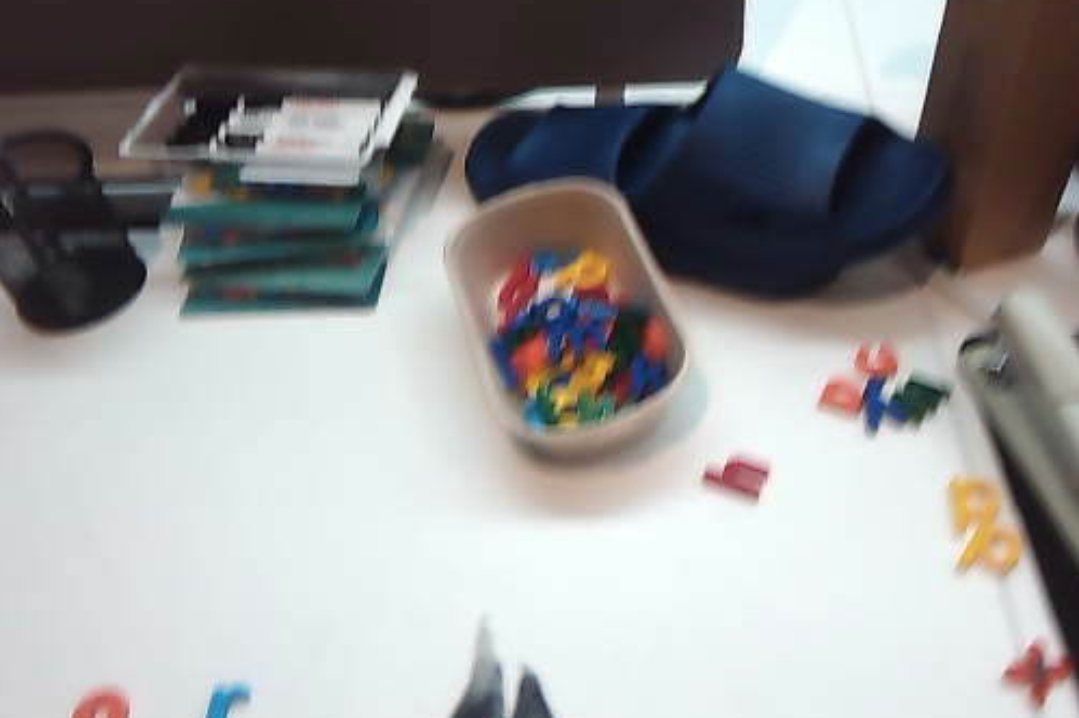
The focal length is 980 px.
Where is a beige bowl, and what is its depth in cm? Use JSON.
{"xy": [565, 213], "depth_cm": 63.0}
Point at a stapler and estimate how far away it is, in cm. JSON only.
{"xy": [1049, 403], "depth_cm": 48.9}
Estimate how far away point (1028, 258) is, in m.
0.64
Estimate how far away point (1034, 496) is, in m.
0.51
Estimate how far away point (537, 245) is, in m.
0.64
